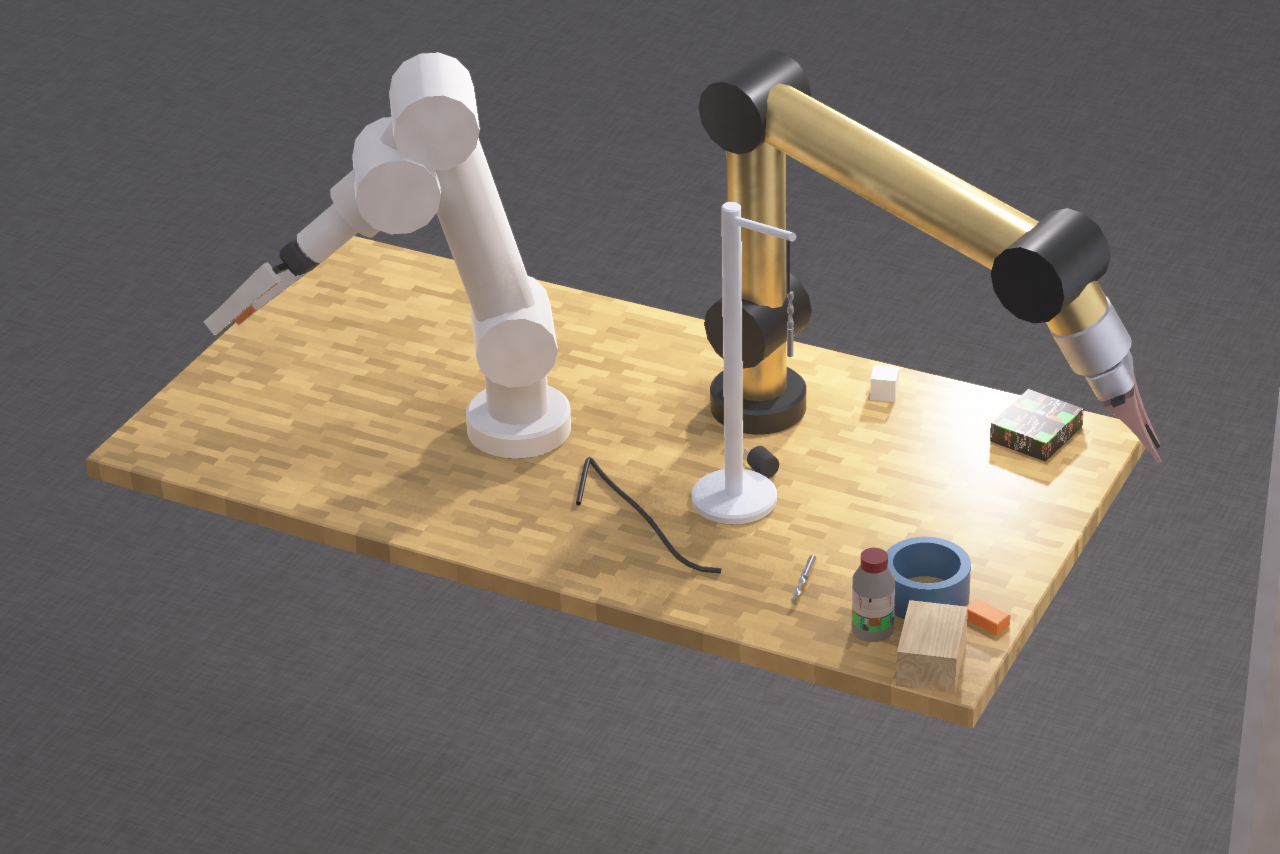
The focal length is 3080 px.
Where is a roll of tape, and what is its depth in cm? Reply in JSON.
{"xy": [929, 564], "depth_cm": 350.0}
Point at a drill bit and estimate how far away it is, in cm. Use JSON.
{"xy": [803, 578], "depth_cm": 350.2}
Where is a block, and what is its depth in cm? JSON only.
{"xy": [884, 383], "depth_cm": 379.3}
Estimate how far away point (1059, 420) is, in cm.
371.4
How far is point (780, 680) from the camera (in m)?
4.741
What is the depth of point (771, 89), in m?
3.517
